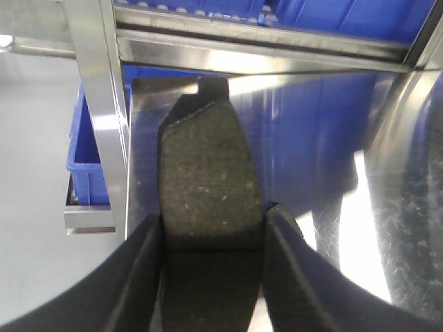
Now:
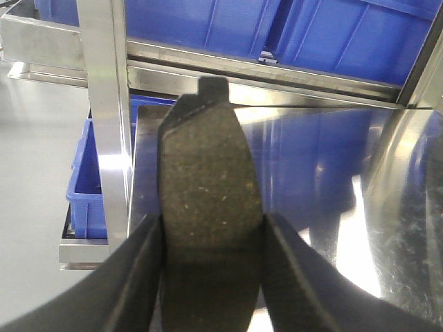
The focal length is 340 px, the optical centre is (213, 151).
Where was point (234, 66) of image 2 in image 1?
[232, 30]
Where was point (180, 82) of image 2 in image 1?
[174, 52]
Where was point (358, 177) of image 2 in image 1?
[360, 153]
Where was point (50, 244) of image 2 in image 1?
[56, 203]
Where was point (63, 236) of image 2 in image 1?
[67, 203]
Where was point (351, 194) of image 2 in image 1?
[352, 172]
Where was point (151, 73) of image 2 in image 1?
[144, 44]
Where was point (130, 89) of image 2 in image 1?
[122, 61]
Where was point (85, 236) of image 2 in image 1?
[89, 203]
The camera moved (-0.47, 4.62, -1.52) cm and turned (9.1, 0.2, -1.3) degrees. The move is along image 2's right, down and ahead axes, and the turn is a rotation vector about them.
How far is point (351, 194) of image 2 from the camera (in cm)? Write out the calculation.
Match in image 1: (352, 172)
Lens distortion: small
Without the rotation = (352, 172) rotated by (-9.1, -0.2, 1.3) degrees = (353, 230)
Shift in y = 230 − 194 = 36 px
Pixels from centre = 230 − 151 = 79 px
Depth = (focal length × move down − pixels from centre × move ahead) / shift = (340 × 4.62 − 79 × (-1.52)) / 36 = (1570.8 − (-120.08)) / 36 = 1690.88 / 36 = 47.0 cm
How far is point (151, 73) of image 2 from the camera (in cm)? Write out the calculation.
Match in image 1: (144, 44)
Lens distortion: small
Without the rotation = (144, 44) rotated by (-9.1, -0.2, 1.3) degrees = (147, 99)
Shift in y = 99 − 73 = 26 px
Pixels from centre = 99 − 151 = -52 px
Depth = (focal length × move down − pixels from centre × move ahead) / shift = (340 × 4.62 − (-52) × (-1.52)) / 26 = (1570.8 − 79.04) / 26 = 1491.76 / 26 = 57.4 cm
